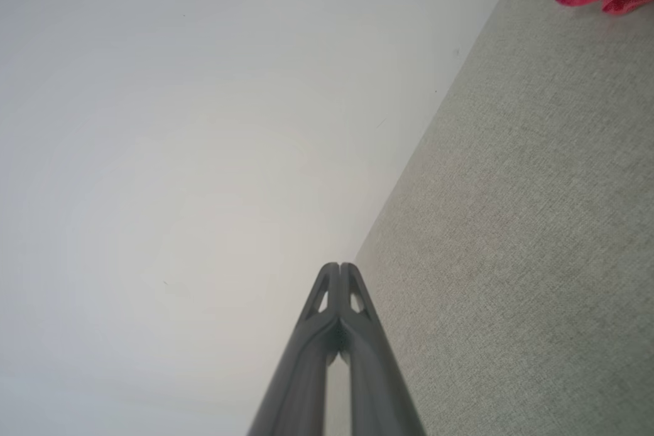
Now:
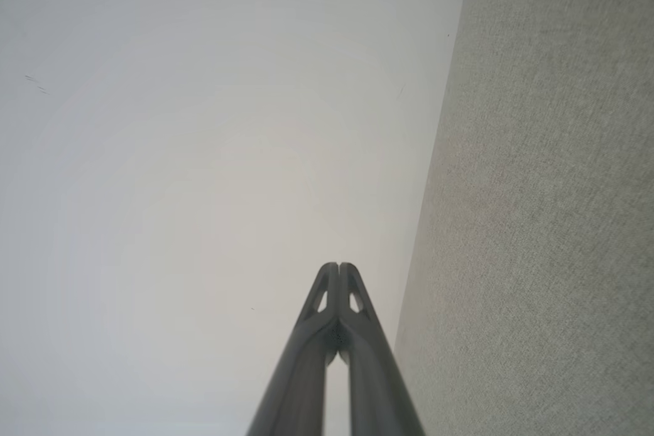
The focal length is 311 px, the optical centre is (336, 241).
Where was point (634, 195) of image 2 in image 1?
[556, 283]
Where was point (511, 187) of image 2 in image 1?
[459, 244]
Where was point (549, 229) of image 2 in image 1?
[481, 290]
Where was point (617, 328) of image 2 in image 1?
[514, 386]
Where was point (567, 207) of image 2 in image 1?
[501, 276]
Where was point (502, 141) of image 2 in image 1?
[463, 204]
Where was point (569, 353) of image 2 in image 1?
[469, 397]
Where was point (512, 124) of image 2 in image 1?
[475, 192]
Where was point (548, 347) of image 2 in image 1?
[452, 389]
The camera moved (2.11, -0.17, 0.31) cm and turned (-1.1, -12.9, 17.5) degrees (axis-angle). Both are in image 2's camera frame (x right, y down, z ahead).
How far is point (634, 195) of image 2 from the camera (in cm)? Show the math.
In image 1: (556, 283)
Lens distortion: too large to triangulate
Depth ≈ 12.1 cm
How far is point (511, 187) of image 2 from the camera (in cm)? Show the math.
In image 1: (459, 244)
Lens distortion: small
Corrected for the turn = (459, 244) rotated by (1.1, 12.9, -17.5) degrees = (542, 185)
Shift in x = 542 − 511 = 31 px
Pixels from centre = 542 − 336 = 206 px
Depth = (focal length × move right − pixels from centre × move ahead) ÷ shift = (311 × 2.11 − 206 × 0.31) ÷ 31 = (656.21 − 63.86) ÷ 31 = 592.35 ÷ 31 = 19.1 cm
